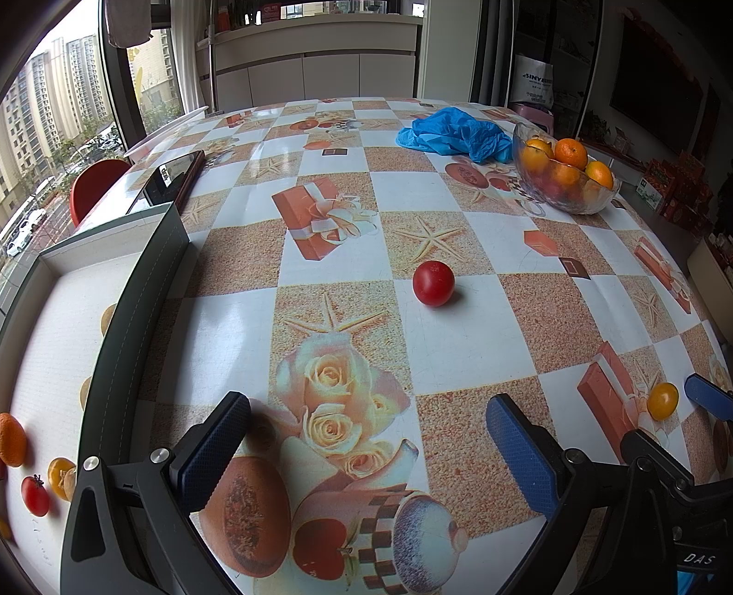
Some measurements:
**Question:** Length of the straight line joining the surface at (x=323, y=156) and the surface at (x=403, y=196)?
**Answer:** 11.1cm

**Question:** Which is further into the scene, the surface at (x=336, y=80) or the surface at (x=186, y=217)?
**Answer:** The surface at (x=336, y=80)

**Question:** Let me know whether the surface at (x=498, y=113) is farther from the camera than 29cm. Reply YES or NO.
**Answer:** YES

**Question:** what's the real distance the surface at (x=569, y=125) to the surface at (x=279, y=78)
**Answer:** 201.4cm

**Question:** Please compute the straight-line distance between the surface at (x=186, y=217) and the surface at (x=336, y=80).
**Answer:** 142.5cm

